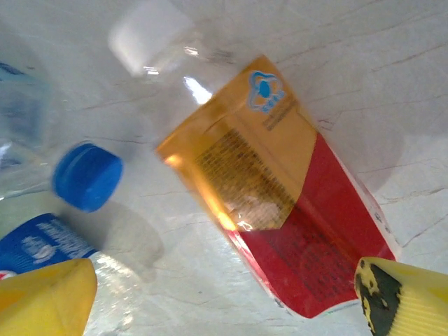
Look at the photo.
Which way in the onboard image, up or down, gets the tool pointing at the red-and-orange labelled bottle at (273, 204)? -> up
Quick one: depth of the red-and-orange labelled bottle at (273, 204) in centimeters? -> around 9.3 centimeters
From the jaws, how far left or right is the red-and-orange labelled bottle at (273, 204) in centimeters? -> 1.6 centimeters to the right
